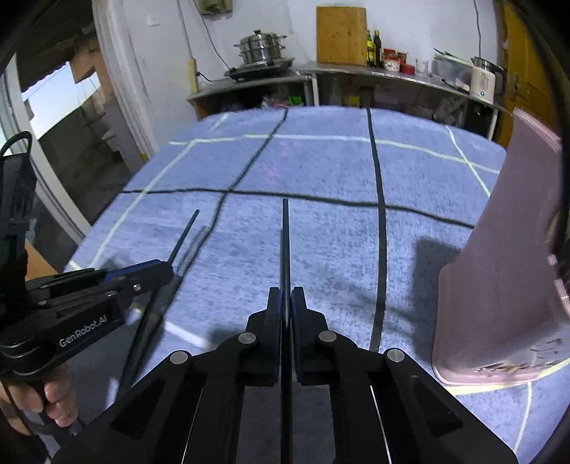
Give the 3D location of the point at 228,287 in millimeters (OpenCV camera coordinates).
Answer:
(-43, 37, 168)

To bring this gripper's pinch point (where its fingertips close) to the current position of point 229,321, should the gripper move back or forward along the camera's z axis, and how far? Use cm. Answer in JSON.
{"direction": "forward", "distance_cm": 2.0}

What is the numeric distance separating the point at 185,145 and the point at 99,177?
311.3 centimetres

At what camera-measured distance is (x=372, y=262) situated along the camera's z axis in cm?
16.1

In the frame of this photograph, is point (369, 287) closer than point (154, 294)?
Yes

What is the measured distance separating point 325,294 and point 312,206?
0.09 m

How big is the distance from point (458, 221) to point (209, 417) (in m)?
0.24

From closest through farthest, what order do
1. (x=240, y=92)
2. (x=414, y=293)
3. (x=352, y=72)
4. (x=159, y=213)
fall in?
1. (x=414, y=293)
2. (x=159, y=213)
3. (x=352, y=72)
4. (x=240, y=92)

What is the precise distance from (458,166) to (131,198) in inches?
19.73

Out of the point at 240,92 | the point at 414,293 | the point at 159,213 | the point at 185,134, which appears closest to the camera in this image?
the point at 414,293

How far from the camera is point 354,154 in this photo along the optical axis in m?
0.26

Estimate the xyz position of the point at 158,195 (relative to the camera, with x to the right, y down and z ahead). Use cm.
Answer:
(-17.6, -6.4, 27.1)

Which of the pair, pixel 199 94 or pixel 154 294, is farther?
pixel 199 94

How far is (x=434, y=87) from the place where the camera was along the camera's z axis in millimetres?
649

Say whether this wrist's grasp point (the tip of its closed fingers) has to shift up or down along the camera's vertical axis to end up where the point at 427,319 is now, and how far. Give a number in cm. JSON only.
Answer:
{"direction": "down", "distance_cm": 1.9}

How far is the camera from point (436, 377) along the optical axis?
3.82 inches

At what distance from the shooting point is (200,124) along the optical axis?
1.483ft

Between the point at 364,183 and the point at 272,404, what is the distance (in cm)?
21.7

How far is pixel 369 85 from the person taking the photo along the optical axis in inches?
39.84

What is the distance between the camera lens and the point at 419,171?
0.23 meters

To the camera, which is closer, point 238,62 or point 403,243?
point 403,243

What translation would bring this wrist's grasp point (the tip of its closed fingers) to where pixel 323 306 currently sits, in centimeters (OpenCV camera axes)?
(2.7, 0.9, 1.7)

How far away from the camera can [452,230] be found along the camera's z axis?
165mm

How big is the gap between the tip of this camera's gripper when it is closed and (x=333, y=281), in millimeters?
47

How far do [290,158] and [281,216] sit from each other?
0.11 m

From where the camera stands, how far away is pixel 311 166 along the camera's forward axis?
0.831 feet

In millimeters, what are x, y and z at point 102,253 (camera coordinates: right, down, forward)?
(-238, 17, 216)
